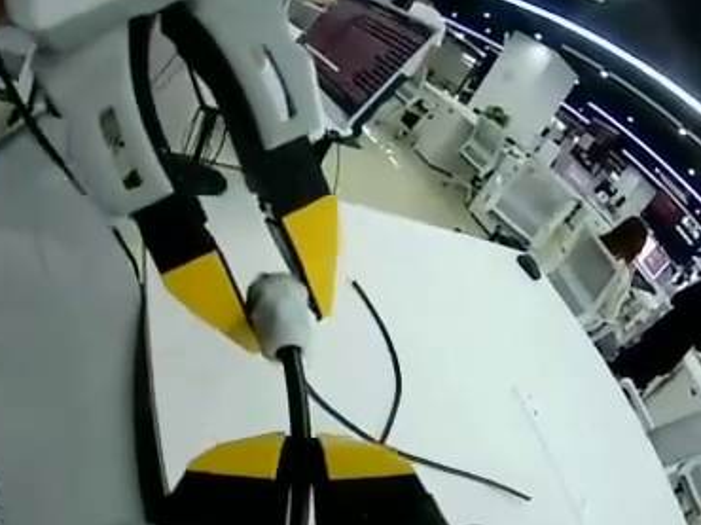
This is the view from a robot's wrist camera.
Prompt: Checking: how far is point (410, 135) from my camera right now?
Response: Roughly 486.3 centimetres

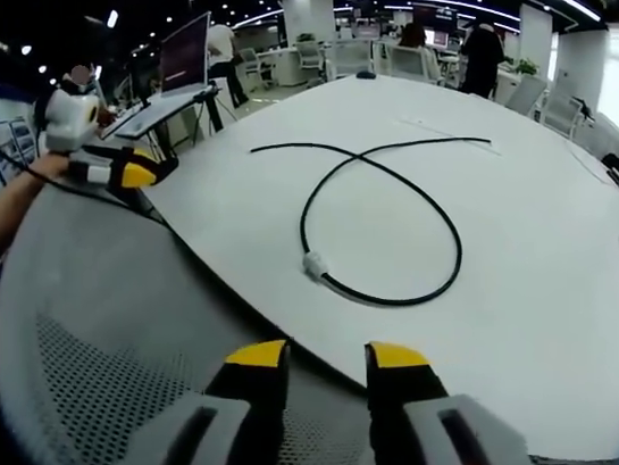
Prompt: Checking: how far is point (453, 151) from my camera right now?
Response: Roughly 42.9 centimetres

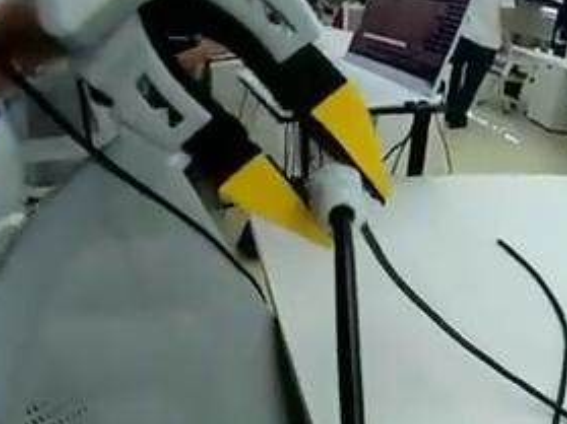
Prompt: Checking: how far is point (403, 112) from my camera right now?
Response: Roughly 62.6 centimetres

